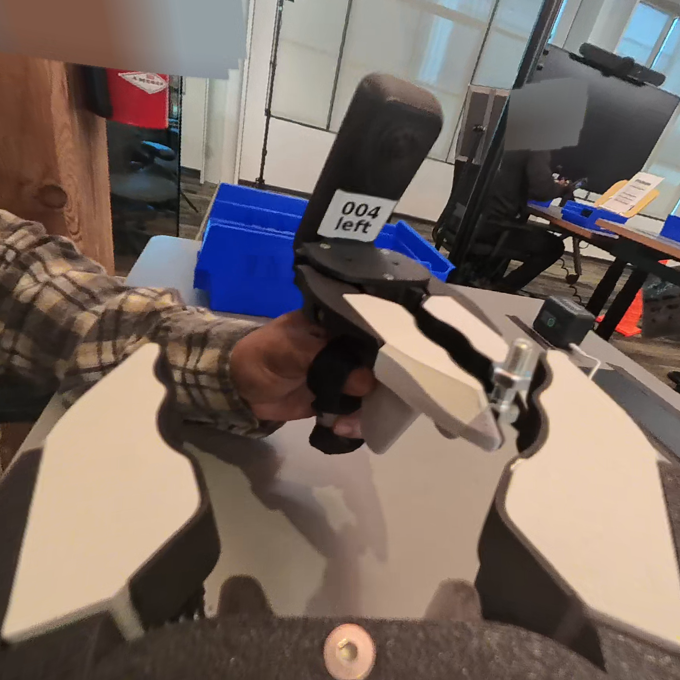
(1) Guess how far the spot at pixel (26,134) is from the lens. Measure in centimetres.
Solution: 58.9
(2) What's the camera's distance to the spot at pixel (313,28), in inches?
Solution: 177.6
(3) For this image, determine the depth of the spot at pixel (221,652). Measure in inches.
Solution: 1.8
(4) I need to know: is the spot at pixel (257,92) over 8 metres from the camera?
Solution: no
